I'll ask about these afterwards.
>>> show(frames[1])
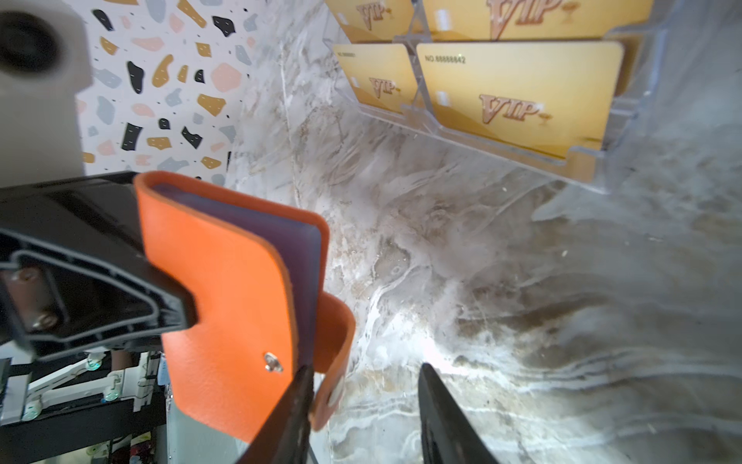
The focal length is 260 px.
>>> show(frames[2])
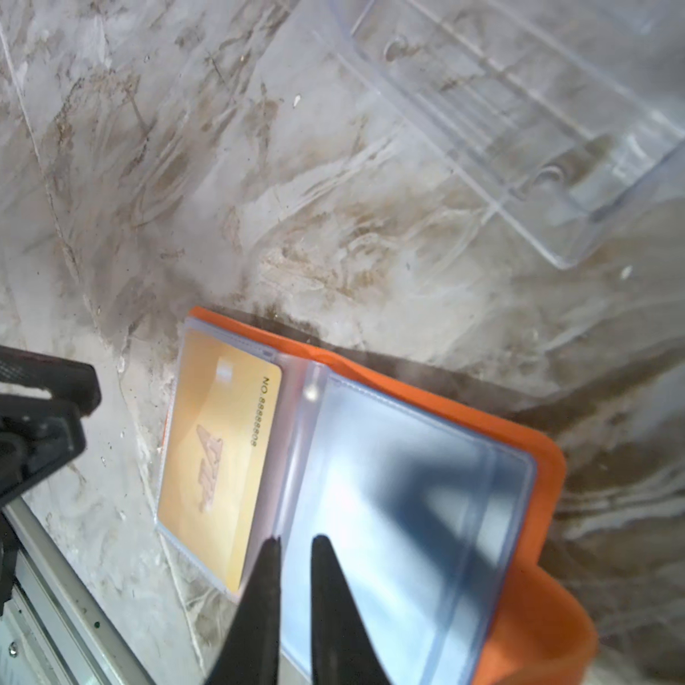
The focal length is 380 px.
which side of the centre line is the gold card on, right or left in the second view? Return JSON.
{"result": "left"}
